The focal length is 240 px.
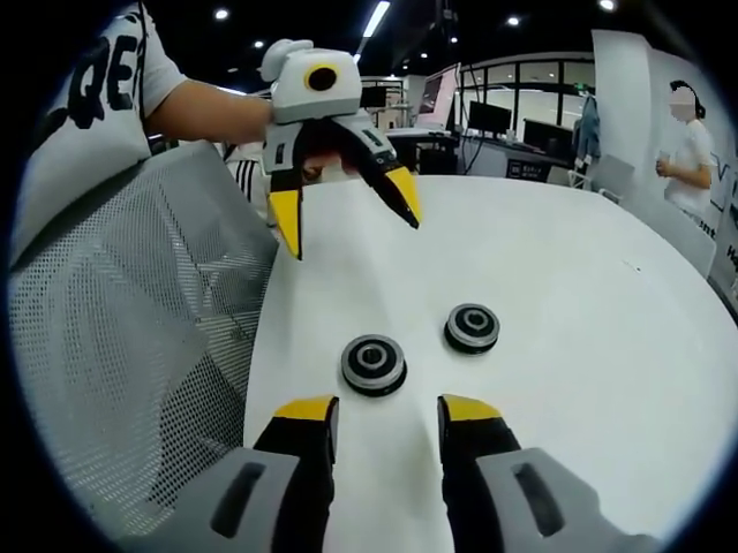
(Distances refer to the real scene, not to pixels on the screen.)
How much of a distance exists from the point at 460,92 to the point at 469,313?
4.898m

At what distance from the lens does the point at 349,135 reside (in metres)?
0.179

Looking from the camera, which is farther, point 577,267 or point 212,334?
point 577,267

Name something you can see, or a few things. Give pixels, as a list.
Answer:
- black rubber ring (347,365)

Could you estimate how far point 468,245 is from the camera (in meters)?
0.301

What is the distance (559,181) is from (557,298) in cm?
219.3

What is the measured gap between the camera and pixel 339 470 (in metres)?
0.109

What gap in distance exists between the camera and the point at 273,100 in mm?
141

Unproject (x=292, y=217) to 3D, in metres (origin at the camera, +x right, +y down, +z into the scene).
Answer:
(-0.058, -0.045, 0.153)

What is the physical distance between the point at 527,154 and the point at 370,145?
6.744 feet

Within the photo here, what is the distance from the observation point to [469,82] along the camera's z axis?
10.280 feet

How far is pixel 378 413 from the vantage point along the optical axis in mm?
140

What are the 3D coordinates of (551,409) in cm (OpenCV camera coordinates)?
(12.3, 9.0, 12.5)

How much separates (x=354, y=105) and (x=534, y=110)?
388.8cm

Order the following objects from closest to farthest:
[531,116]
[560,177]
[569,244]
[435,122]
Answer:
[569,244], [435,122], [560,177], [531,116]

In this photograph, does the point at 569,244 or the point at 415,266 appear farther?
the point at 569,244

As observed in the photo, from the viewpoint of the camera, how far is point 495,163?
1740mm

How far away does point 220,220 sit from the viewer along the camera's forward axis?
0.748 ft
